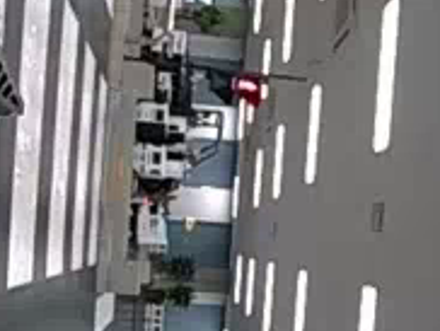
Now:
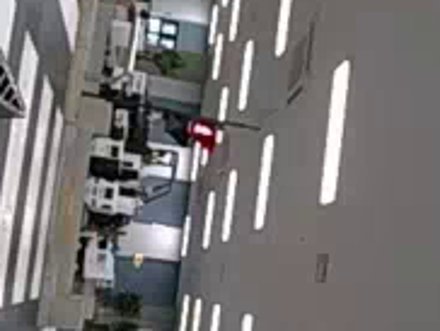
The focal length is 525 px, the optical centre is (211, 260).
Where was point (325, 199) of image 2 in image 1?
[378, 146]
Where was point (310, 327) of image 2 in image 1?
[367, 279]
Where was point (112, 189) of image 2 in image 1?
[159, 154]
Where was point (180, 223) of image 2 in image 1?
[229, 184]
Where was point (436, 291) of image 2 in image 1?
out of view
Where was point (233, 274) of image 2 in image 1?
[285, 230]
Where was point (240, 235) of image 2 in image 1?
[291, 191]
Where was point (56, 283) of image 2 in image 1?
[112, 249]
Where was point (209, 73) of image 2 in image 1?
[250, 27]
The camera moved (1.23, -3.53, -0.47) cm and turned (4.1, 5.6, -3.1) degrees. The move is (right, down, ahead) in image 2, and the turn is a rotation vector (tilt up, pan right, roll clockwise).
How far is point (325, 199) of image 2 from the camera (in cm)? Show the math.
Same point in image 1: (378, 146)
Lens distortion: small
Corrected for the turn = (378, 146) rotated by (-4.1, -5.6, 3.1) degrees = (326, 195)
Disparity in y = 195 − 199 = -4 px, too small to triangulate
Depth ≈ 458.4 cm
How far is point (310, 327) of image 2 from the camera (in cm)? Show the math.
Same point in image 1: (367, 279)
Lens distortion: small
Corrected for the turn = (367, 279) rotated by (-4.1, -5.6, 3.1) degrees = (311, 323)
Disparity in y = 323 − 327 = -4 px, too small to triangulate
Depth ≈ 454.0 cm
